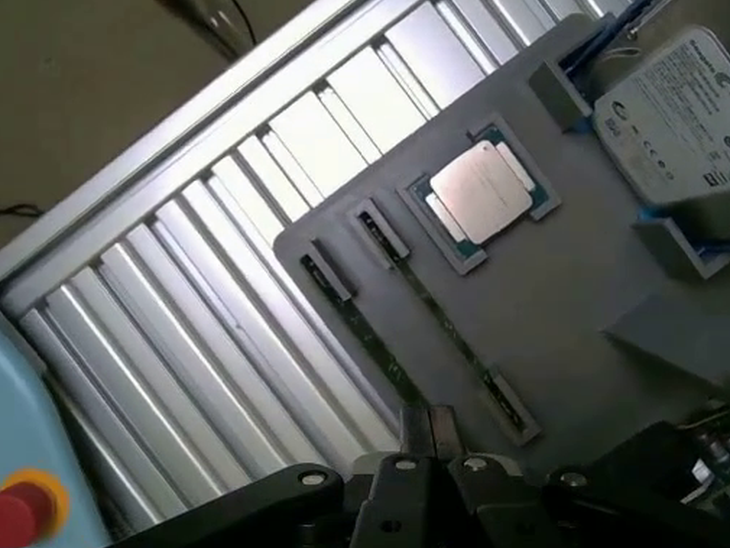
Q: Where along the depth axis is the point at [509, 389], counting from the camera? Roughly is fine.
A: 28 centimeters, roughly.
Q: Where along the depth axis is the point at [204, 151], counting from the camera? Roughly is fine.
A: 31 centimeters, roughly.
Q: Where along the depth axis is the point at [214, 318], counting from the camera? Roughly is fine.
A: 32 centimeters, roughly.
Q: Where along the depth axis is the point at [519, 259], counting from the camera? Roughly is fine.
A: 30 centimeters, roughly.
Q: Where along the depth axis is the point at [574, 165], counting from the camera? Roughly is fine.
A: 29 centimeters, roughly.
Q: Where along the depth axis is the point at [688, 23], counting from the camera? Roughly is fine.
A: 18 centimeters, roughly.
